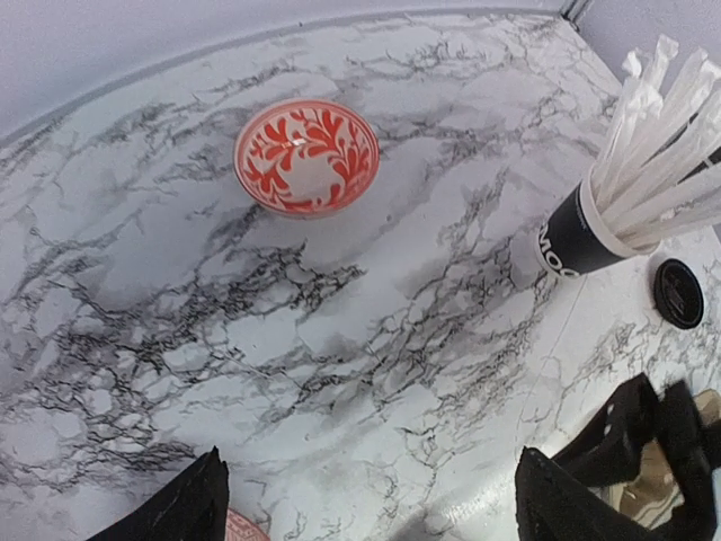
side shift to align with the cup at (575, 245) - Right by 0.175 m
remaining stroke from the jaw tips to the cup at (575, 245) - 0.214 m
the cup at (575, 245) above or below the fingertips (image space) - Above
